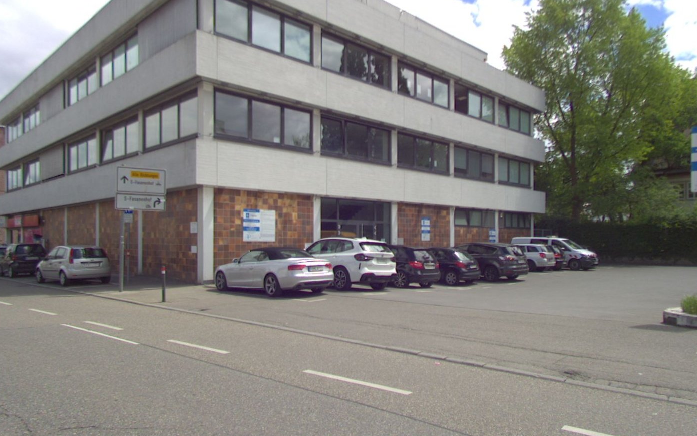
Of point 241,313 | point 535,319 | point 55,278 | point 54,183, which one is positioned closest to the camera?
point 535,319

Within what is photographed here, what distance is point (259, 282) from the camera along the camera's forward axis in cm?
1408

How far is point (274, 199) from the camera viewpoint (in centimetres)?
1999

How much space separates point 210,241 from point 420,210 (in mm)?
12682

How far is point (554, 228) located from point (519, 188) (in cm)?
626

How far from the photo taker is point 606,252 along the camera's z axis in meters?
37.2

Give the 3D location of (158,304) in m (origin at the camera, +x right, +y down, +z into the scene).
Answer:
(-4.94, 2.18, 12.84)

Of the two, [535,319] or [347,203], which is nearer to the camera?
[535,319]

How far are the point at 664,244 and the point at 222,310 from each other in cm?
3358

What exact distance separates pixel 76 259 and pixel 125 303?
6146mm

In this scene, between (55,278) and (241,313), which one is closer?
(241,313)

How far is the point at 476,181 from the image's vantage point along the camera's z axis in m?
31.1

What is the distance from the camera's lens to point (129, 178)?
15.6 m

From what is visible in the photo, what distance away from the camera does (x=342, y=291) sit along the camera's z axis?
50.5ft

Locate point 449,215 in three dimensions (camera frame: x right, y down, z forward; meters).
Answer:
(5.85, -0.15, 28.90)

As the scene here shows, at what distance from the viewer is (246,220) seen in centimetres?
1895

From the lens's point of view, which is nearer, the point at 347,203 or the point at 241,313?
the point at 241,313

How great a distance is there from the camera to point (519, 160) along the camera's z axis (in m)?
35.4

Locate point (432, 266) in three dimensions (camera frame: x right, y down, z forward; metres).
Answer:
(3.04, 1.73, 18.11)

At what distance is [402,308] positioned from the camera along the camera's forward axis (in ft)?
37.3

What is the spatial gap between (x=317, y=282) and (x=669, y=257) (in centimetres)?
3093

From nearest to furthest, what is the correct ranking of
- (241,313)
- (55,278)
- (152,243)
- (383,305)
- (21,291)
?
(241,313) → (383,305) → (21,291) → (55,278) → (152,243)

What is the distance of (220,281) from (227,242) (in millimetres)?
2827
